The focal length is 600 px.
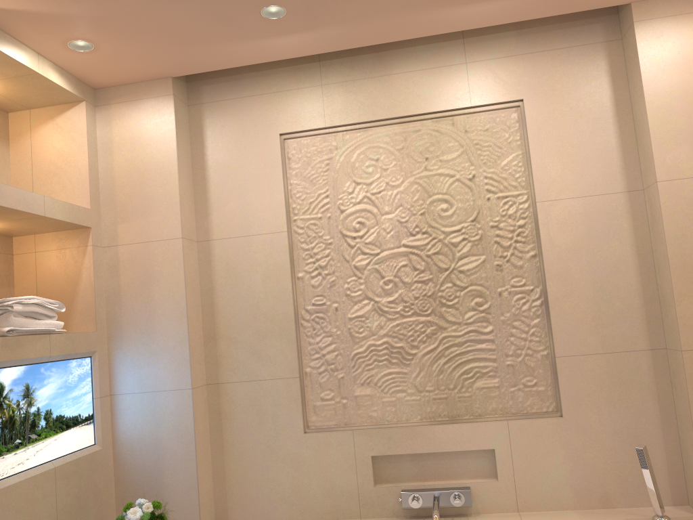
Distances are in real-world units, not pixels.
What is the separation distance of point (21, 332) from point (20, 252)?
656 millimetres

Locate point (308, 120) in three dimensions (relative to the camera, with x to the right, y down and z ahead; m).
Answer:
(-0.17, -0.63, 2.69)

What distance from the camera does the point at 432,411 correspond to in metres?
2.52

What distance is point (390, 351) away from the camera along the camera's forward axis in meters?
2.57

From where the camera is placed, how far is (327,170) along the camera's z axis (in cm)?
268

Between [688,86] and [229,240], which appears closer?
[688,86]

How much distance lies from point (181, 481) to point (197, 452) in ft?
0.44

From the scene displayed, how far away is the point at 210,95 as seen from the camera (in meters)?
2.77

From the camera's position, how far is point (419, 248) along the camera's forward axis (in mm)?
2585

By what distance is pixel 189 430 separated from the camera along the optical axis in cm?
250

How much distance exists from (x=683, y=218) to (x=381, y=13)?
1.38 m

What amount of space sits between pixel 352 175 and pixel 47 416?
1539mm

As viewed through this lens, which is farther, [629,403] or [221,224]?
[221,224]

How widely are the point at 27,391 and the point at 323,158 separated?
1484 millimetres

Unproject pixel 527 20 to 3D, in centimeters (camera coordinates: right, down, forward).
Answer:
(77, -102, 257)

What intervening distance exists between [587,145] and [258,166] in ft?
4.63

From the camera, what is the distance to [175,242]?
258 cm

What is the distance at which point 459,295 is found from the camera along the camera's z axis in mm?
2541

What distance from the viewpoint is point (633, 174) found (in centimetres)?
244

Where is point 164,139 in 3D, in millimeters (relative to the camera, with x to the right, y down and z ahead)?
(-799, -529, 2630)

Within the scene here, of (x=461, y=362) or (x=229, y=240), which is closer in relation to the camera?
(x=461, y=362)
